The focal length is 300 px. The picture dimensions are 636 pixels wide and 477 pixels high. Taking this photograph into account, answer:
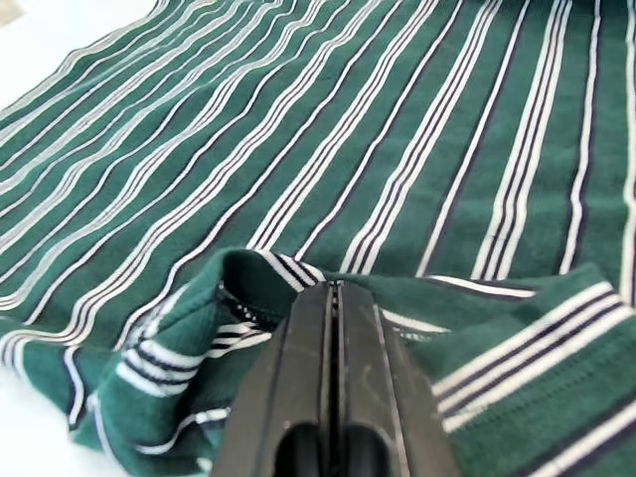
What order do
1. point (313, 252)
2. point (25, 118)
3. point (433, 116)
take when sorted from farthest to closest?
point (25, 118) > point (433, 116) > point (313, 252)

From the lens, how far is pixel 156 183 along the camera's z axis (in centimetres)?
16.0

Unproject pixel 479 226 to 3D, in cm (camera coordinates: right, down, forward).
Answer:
(6.3, -1.3, 12.2)

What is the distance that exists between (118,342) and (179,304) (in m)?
0.041

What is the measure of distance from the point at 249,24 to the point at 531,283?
323mm

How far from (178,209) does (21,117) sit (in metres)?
0.263

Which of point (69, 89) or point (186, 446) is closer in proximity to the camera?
point (186, 446)

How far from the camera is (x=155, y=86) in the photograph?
0.255m

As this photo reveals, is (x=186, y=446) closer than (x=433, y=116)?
Yes

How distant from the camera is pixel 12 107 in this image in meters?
0.276

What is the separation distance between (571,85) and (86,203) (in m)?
0.271

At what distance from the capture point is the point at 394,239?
126 millimetres

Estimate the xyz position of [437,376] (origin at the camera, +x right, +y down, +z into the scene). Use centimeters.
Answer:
(2.7, 2.8, 7.2)

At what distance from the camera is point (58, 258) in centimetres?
15.4

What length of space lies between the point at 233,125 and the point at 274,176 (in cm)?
5.3

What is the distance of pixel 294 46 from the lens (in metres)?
0.240

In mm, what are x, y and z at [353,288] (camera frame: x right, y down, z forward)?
(7, 8, 78)

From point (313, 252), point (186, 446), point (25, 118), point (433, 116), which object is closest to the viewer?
point (186, 446)

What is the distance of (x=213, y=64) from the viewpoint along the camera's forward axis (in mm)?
254

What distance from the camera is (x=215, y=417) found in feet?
0.251

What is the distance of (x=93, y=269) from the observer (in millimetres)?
143

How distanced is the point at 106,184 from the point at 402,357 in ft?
0.676
